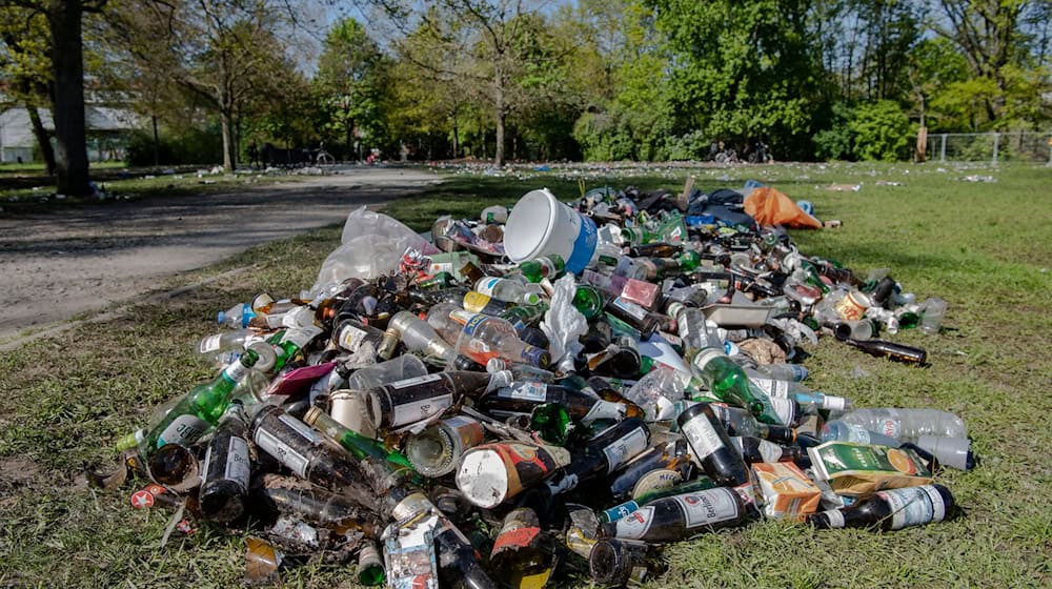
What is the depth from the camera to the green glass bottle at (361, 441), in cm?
213.5
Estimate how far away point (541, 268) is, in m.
3.533
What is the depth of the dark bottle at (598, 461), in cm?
226.2
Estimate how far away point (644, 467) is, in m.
2.260
